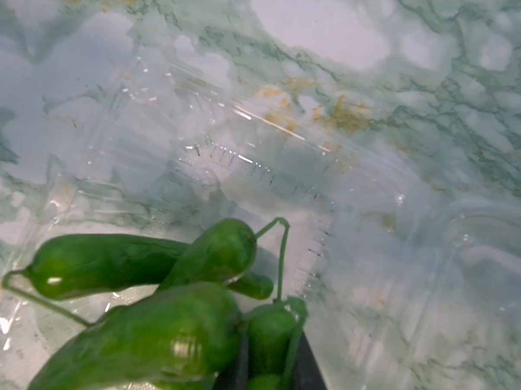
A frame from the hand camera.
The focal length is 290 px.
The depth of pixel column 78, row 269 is 11.4 cm.
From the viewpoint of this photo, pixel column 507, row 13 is 17.3 cm away.
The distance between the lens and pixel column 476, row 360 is 16.3 cm.
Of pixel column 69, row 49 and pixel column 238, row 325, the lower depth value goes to pixel column 238, row 325.
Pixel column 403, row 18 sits 17.4 cm from the camera.
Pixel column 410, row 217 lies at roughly 16.7 cm from the camera.
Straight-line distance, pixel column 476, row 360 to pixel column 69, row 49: 29.0 cm.
